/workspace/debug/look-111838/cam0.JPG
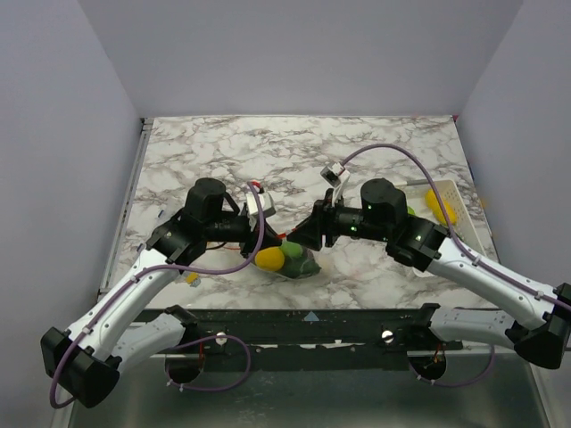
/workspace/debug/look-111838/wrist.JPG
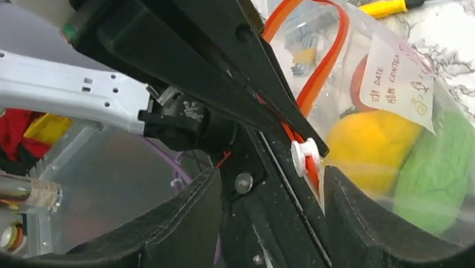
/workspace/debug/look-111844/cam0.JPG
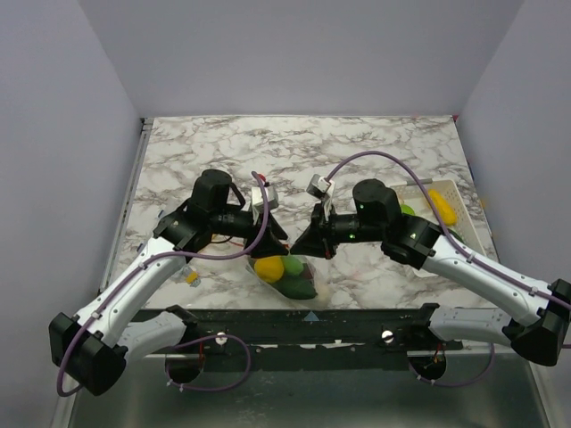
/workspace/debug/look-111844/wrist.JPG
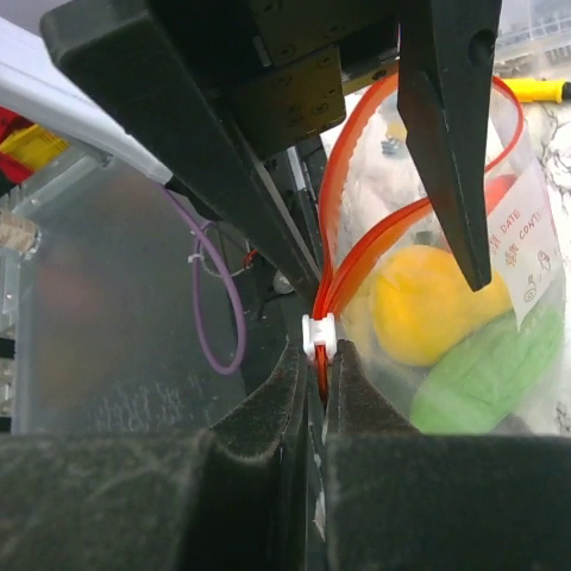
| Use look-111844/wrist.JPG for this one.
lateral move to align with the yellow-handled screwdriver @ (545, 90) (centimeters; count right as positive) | 18.2 |
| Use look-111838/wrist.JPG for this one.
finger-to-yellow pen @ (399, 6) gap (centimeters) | 36.6 |
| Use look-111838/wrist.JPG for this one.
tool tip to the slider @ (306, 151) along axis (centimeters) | 3.1 |
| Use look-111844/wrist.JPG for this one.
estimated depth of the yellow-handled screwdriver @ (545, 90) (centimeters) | 40.2 |
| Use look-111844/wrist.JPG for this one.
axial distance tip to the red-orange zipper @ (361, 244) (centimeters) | 3.6 |
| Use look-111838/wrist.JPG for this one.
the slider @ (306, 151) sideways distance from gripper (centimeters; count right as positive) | 1.6 |
